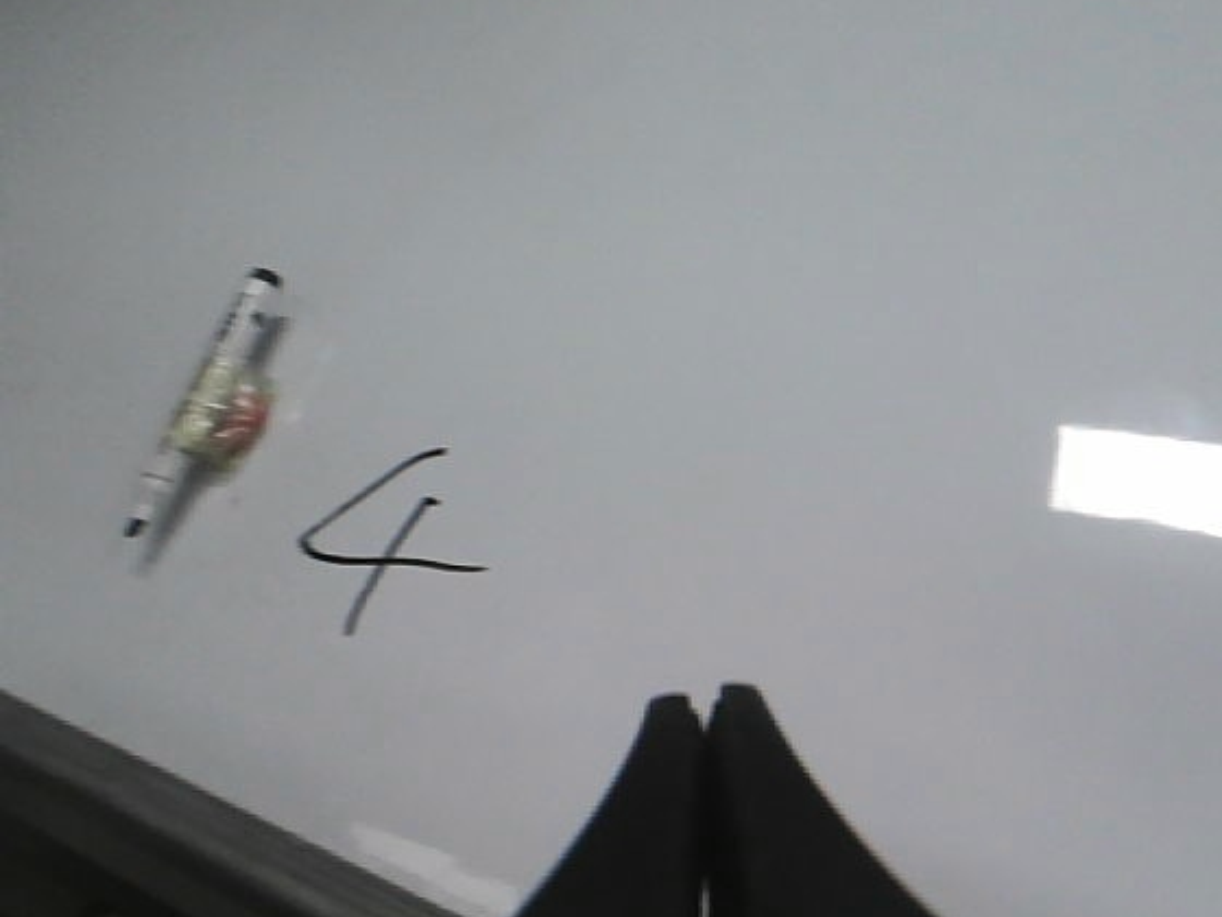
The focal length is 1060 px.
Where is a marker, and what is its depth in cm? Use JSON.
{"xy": [234, 339], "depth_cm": 46.9}
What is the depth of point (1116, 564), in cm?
31.0
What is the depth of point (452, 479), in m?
0.416
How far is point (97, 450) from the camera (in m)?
0.503
